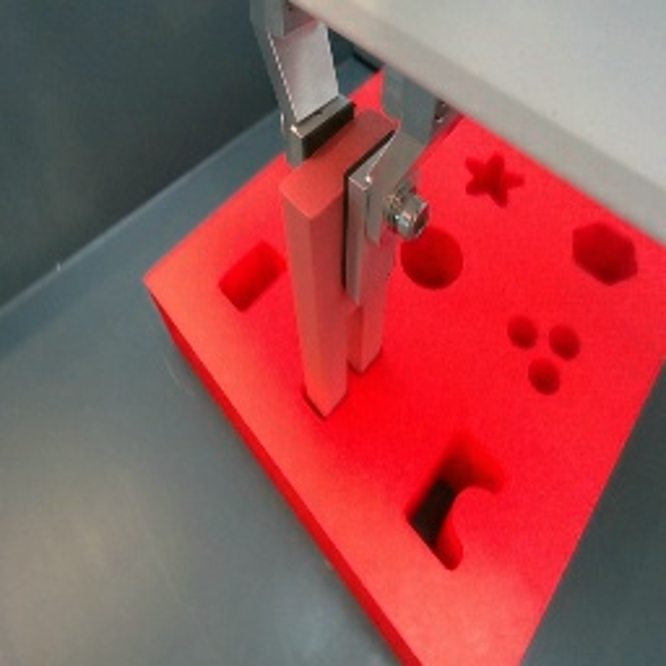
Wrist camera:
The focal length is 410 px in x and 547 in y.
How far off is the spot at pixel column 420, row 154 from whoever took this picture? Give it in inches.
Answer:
about 4.1 in
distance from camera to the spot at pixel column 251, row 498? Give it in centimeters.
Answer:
about 22.7 cm
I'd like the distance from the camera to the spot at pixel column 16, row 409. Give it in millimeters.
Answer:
about 259 mm
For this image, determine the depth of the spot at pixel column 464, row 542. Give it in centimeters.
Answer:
about 16.4 cm
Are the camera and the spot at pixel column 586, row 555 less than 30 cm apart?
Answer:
yep
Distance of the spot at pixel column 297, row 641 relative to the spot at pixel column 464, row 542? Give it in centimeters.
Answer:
about 9.1 cm
